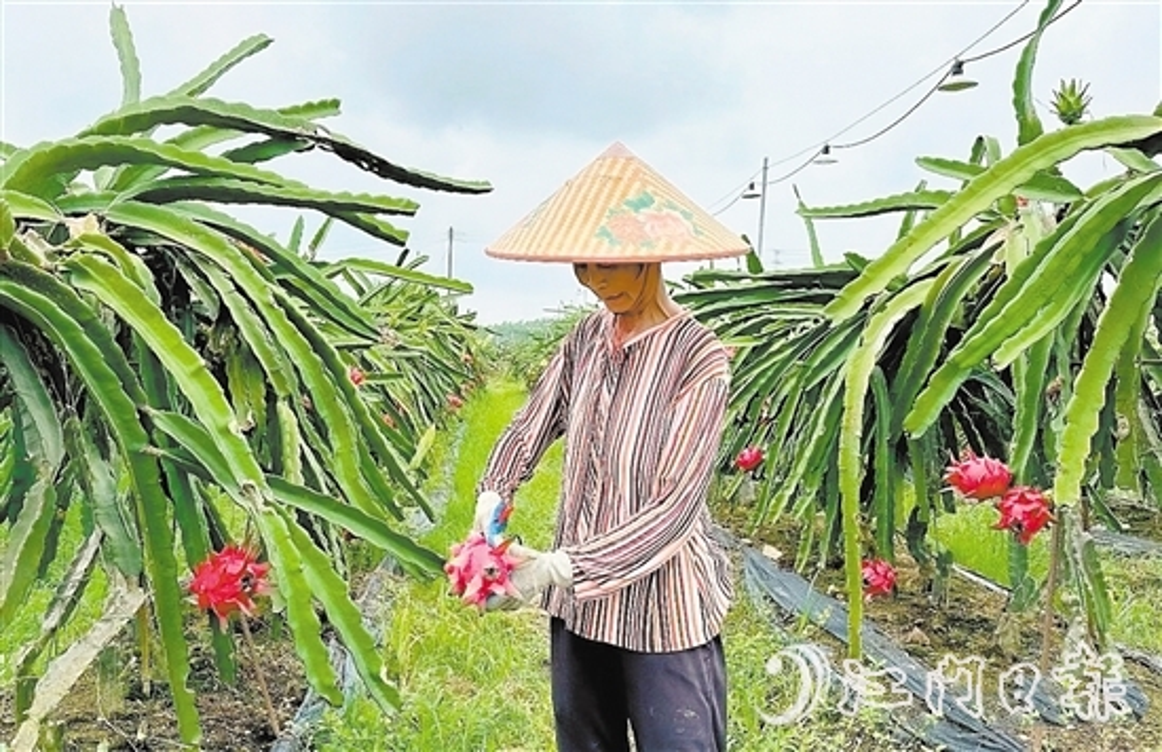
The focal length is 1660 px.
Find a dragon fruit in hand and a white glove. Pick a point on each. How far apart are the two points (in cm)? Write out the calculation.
Dragon fruit in hand: pixel (480, 571), depth ≈ 260.7 cm
White glove: pixel (533, 577), depth ≈ 263.3 cm
Difference in the image plane ≈ 8.3 cm
Depth difference = 263.3 − 260.7 = 2.6 cm
Total distance = √(difference in the image plane² + depth difference²) = √(8.3² + 2.6²) = 8.7 cm
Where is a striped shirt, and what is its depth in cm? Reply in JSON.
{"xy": [630, 480], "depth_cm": 283.6}
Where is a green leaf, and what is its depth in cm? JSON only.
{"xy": [269, 127], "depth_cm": 278.3}
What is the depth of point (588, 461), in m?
2.922
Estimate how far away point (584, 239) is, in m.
2.755
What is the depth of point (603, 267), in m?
2.805
